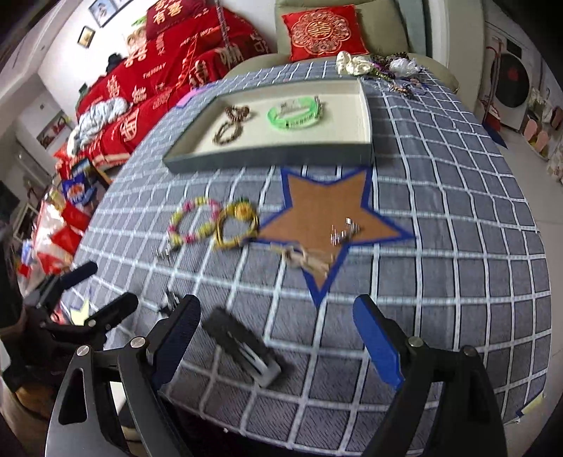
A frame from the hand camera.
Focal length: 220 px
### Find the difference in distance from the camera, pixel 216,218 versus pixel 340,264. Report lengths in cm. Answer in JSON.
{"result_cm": 5.4}

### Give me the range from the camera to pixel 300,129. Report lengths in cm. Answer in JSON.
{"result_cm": 27.3}

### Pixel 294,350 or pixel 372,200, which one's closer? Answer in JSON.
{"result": "pixel 294,350"}

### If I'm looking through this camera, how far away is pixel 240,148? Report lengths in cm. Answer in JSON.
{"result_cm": 23.1}

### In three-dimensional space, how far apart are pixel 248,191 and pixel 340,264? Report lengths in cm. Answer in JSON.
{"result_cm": 13.2}

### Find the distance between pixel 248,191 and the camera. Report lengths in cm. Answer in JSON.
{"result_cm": 24.0}

